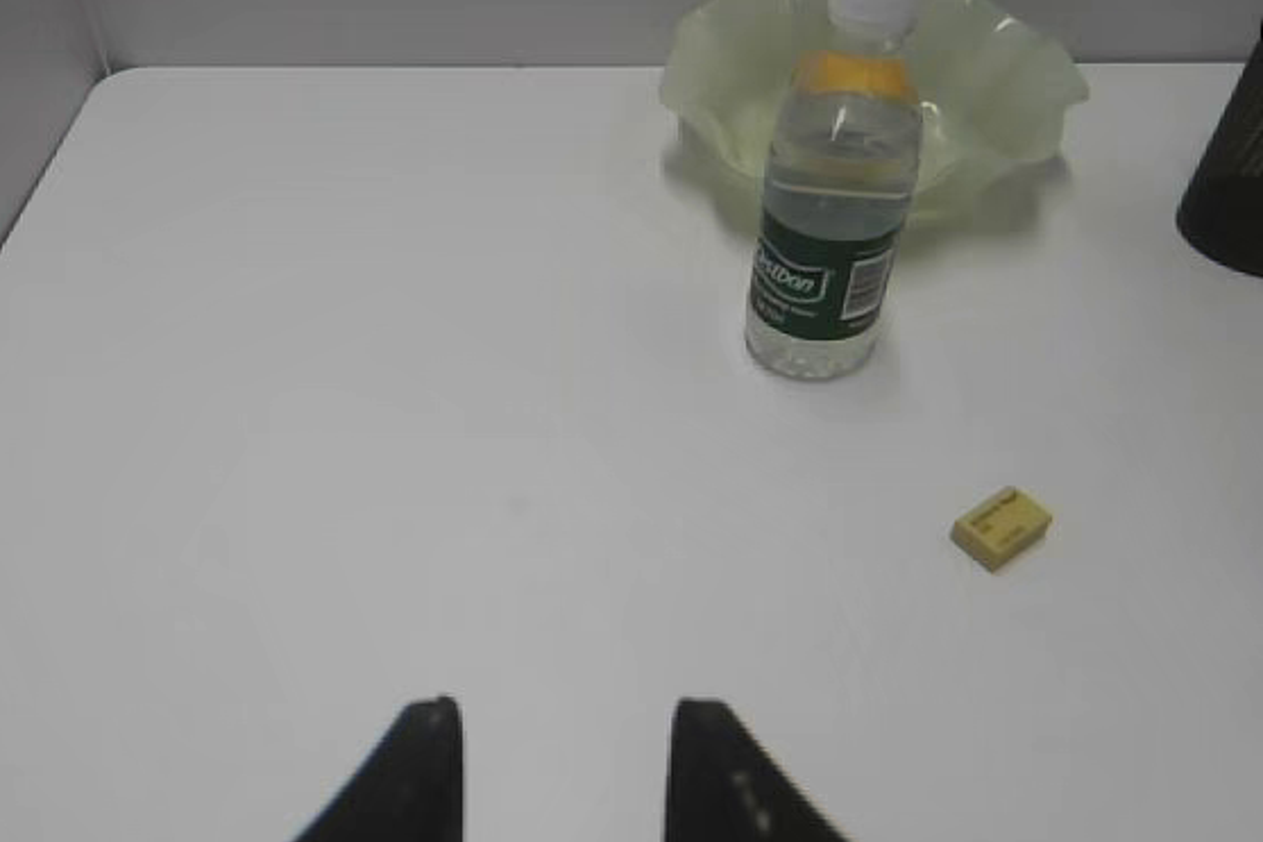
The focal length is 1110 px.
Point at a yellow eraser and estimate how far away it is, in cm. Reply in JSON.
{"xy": [1007, 523], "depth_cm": 43.1}
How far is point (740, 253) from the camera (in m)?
0.564
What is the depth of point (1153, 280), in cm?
54.3
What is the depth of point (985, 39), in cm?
61.6
